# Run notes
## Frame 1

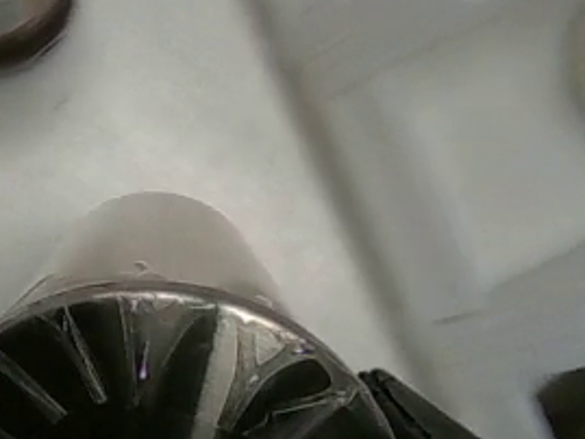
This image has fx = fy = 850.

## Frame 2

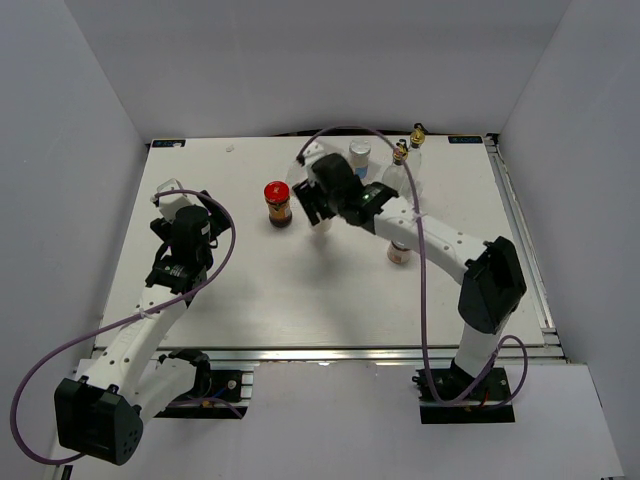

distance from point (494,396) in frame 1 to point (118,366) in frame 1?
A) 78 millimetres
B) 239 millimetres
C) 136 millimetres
B) 239 millimetres

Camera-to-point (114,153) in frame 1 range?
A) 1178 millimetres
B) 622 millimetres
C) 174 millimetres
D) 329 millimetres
D) 329 millimetres

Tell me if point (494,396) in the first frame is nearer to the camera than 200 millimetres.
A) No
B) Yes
A) No

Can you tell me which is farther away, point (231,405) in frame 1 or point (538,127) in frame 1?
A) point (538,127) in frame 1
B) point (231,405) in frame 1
A) point (538,127) in frame 1

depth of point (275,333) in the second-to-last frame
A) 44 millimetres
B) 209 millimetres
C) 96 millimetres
C) 96 millimetres

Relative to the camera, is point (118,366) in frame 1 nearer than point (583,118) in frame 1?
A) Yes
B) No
A) Yes

